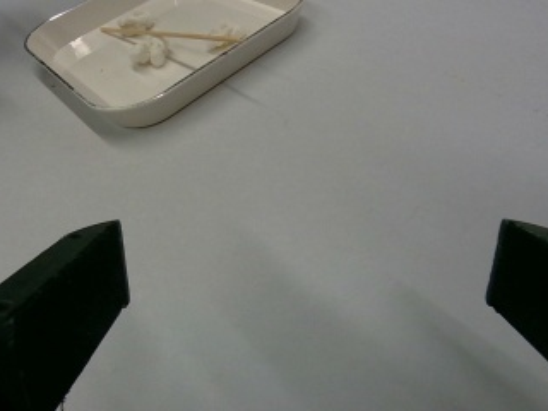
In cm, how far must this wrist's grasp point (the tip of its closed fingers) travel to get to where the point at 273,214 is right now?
3.9

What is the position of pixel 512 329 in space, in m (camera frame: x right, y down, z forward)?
(0.071, 0.037, 0.111)

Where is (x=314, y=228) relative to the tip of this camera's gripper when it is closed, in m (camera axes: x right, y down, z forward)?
(0.007, 0.002, 0.031)

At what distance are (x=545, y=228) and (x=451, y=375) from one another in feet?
0.171

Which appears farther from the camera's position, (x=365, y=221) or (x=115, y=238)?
(x=365, y=221)

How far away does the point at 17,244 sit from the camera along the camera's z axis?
0.161 m

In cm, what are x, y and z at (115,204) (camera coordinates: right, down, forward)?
(-7.1, 0.0, 16.7)

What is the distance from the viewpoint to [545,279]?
73 millimetres

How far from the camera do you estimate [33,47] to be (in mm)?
244

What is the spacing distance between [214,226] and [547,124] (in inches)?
5.79

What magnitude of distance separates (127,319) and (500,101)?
183 mm

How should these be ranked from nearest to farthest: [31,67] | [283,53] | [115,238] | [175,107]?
[115,238] < [175,107] < [283,53] < [31,67]

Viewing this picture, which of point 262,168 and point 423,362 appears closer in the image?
point 423,362

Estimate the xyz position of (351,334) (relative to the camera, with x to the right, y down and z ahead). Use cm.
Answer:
(2.5, 4.1, 11.7)

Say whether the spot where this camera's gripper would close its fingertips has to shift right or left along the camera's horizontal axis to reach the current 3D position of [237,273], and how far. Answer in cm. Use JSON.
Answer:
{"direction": "left", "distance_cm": 2.2}

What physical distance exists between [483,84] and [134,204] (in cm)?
17.4

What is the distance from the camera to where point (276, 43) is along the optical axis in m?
0.224

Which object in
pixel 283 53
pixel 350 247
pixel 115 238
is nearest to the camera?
pixel 115 238

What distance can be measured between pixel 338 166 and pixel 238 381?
93 millimetres

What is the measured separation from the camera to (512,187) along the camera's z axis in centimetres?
14.1

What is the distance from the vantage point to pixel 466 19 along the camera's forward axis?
0.705 ft

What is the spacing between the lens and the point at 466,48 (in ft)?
0.649

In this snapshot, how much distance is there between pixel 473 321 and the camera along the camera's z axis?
0.114 meters

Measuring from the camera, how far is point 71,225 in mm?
164

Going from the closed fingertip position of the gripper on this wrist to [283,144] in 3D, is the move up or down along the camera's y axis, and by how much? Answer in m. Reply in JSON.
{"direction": "up", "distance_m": 0.035}

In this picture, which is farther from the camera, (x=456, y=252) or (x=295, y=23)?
(x=295, y=23)

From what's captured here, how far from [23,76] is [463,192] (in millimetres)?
283
